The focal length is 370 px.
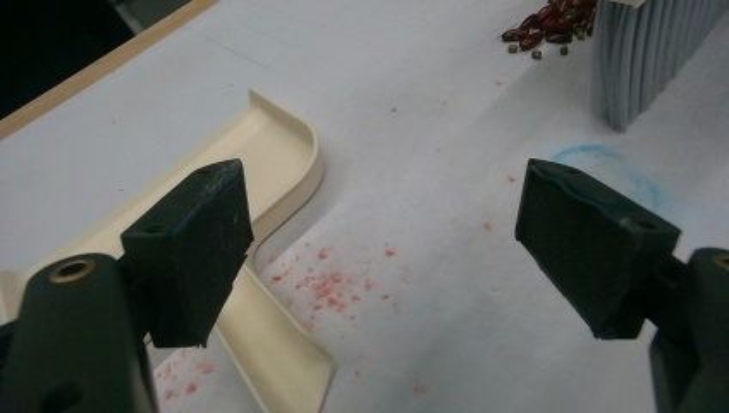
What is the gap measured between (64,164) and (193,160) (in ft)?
0.387

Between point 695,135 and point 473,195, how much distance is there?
0.340 ft

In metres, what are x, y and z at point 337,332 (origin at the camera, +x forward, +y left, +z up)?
(0.155, 0.010, -0.053)

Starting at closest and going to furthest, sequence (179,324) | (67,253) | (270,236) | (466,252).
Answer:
1. (179,324)
2. (466,252)
3. (270,236)
4. (67,253)

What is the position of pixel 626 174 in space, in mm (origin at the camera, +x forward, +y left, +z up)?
(167, -119, 14)

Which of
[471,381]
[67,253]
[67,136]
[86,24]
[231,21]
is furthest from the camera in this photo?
[86,24]

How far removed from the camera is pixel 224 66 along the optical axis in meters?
0.303

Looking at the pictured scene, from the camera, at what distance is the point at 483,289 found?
15.2 centimetres

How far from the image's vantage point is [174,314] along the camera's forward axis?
7.3 centimetres

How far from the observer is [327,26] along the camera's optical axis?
0.986ft

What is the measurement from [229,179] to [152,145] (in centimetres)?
20.8

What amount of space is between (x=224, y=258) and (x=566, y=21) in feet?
0.818

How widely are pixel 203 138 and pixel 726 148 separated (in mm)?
284

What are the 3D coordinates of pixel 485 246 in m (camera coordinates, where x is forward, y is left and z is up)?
(0.162, -0.054, -0.018)

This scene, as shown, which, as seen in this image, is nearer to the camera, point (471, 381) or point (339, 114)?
point (471, 381)

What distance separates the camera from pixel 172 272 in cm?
7.0

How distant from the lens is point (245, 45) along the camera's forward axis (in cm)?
31.5

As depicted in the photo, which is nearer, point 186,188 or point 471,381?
point 186,188

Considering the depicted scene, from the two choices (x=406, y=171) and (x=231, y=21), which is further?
(x=231, y=21)

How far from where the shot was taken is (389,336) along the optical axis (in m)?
0.150

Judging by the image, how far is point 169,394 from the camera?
156mm

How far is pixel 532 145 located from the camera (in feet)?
0.615

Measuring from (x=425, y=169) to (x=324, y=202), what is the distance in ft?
0.183
